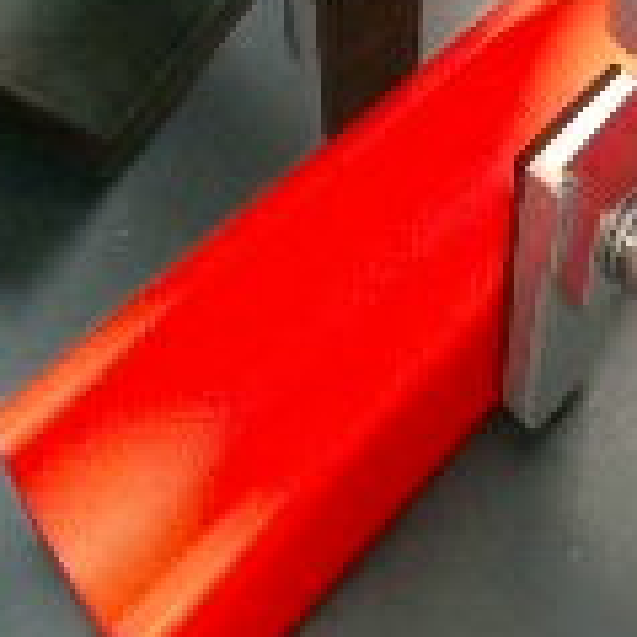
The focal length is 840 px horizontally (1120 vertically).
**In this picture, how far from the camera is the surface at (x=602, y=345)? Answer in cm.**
14.7cm.

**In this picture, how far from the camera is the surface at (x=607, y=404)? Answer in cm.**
14.2cm.

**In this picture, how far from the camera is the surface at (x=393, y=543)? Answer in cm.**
13.1cm.

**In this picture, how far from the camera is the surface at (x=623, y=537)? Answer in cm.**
12.9cm.

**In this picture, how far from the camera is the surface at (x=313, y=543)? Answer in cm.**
12.7cm.

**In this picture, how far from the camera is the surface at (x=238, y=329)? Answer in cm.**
12.8cm.

